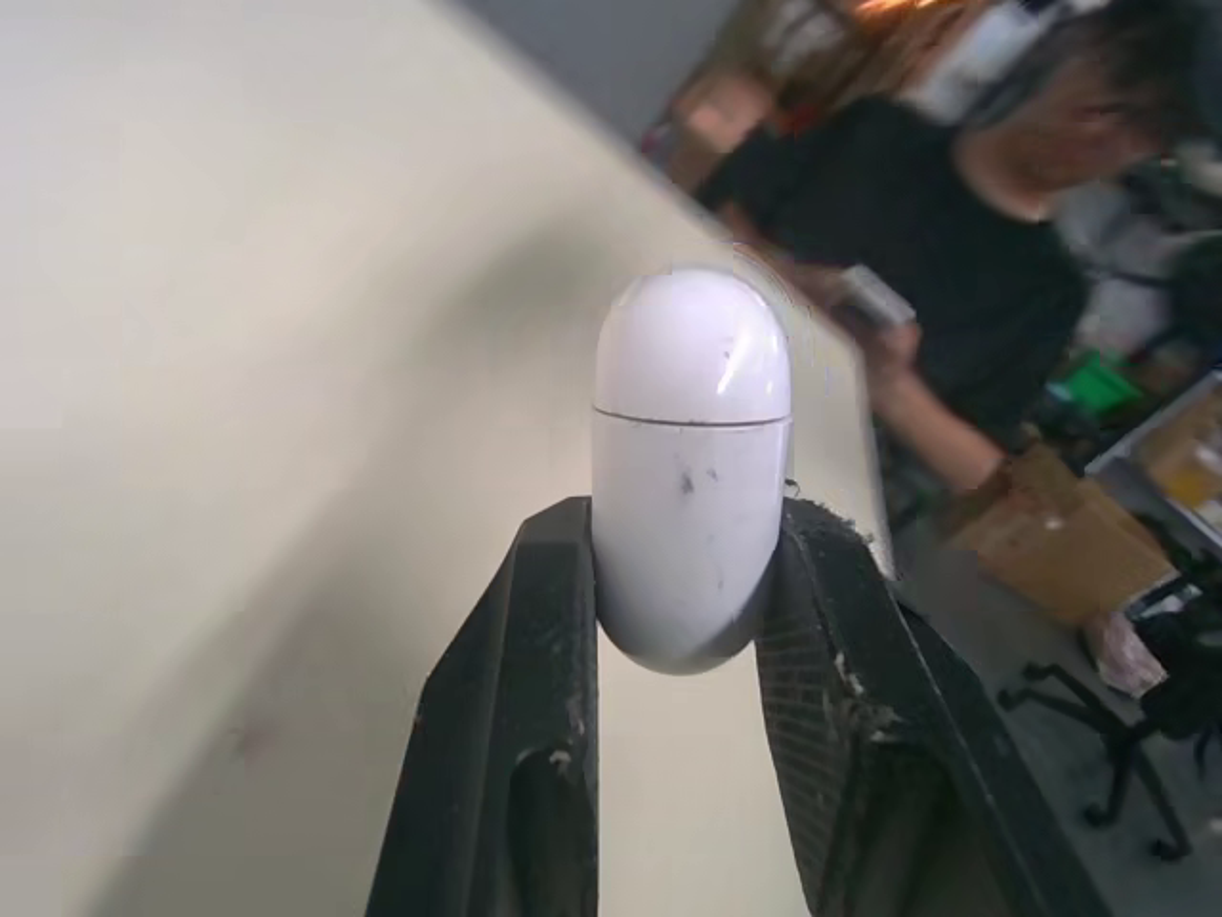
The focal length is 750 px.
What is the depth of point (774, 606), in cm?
7.8
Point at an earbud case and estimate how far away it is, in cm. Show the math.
Position in the image: (692, 461)
Opposite edges: (686, 673), (695, 268)
Size in the image = sqrt((695 - 686)^2 + (673 - 268)^2) = 405 px
True size: about 4.3 cm
Depth = focal length * true size / size in the image = 750 * 4.3 / 405 = 8.0 cm
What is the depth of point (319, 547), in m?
0.162
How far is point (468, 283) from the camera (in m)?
0.283
